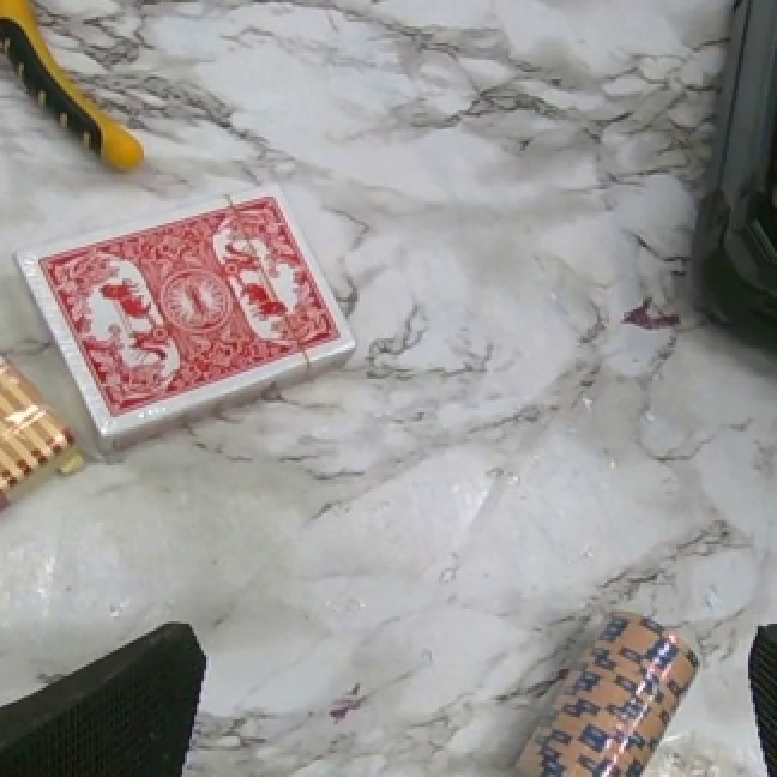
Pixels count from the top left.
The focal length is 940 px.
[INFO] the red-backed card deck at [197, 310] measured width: 88 mm
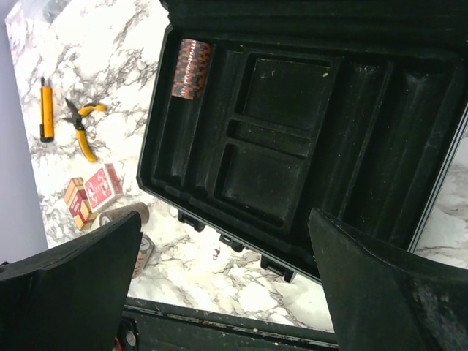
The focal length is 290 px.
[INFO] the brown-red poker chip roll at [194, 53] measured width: 37 mm
